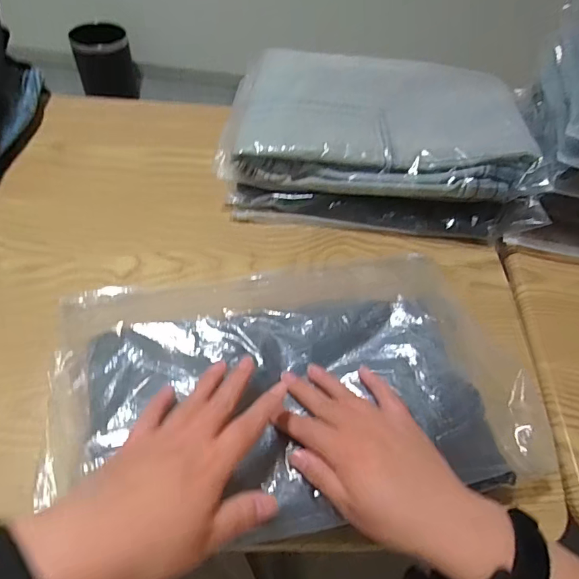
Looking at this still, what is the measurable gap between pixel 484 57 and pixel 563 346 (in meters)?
0.728

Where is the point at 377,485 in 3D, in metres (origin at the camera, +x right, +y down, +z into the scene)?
(0.057, 0.126, 0.287)

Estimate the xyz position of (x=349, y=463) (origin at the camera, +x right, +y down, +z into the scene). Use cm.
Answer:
(4.0, 11.6, 29.8)

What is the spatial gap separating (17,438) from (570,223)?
609 millimetres

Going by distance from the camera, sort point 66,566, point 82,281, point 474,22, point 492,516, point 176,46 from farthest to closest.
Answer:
1. point 176,46
2. point 474,22
3. point 82,281
4. point 492,516
5. point 66,566

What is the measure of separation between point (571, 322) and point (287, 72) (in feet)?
1.483

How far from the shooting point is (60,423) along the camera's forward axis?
334 millimetres

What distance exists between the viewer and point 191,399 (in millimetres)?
317

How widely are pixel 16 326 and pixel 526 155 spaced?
56.8 cm

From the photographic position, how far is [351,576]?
0.514m

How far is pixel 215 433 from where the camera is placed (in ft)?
0.930

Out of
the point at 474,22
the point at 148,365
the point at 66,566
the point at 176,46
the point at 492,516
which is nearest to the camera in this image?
the point at 66,566

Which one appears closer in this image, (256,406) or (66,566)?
(66,566)

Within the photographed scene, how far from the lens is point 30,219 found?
1.728ft

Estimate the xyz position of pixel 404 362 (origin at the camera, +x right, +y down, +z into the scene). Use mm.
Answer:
(96, 61, 372)

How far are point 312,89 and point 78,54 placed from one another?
1728 millimetres

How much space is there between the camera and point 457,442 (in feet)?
1.113

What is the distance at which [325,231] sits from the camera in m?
0.540

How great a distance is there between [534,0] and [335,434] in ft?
2.995

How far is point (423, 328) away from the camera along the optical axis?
386 mm

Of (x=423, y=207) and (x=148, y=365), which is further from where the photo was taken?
(x=423, y=207)

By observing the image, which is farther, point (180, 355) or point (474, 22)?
point (474, 22)

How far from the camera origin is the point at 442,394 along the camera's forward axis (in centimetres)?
35.7
